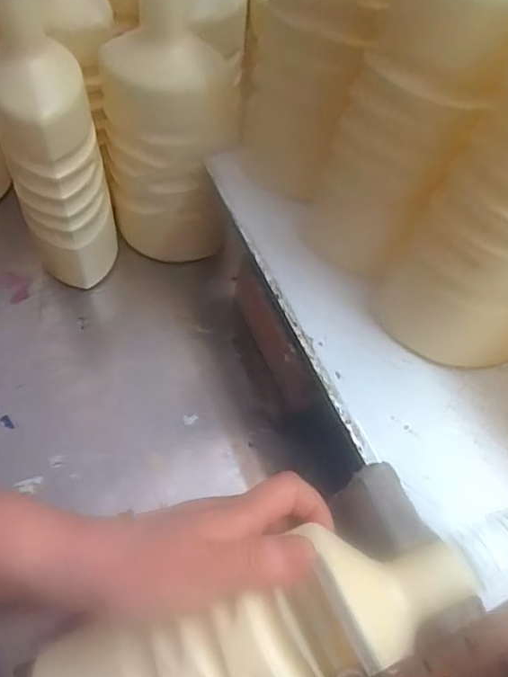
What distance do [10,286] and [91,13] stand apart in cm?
22.7

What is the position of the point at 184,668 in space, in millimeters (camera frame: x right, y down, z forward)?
(-32, 151, 217)

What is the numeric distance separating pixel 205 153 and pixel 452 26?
0.214 metres

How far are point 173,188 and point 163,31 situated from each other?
4.40 inches

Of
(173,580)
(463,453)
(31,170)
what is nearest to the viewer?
(173,580)

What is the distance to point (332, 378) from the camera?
343 millimetres

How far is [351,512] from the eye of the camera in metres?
0.276

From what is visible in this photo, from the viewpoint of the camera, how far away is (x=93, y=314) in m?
0.490

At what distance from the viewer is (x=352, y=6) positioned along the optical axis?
1.064 feet

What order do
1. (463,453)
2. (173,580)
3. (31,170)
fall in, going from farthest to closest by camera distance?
1. (31,170)
2. (463,453)
3. (173,580)

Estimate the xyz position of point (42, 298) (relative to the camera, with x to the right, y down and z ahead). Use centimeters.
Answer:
(-19.9, -3.2, 49.4)

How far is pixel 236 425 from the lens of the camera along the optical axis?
45.1 cm

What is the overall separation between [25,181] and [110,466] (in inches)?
8.96

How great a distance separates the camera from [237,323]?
0.497m

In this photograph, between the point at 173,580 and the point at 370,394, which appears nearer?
the point at 173,580

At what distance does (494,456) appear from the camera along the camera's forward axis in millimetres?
326

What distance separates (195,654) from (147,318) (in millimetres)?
330

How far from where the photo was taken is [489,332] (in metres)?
0.330

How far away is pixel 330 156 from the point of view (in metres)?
0.360

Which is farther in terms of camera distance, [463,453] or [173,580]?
[463,453]

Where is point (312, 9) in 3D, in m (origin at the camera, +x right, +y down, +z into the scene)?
(0.030, -0.178, 0.337)

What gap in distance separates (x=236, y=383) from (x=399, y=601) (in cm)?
26.4
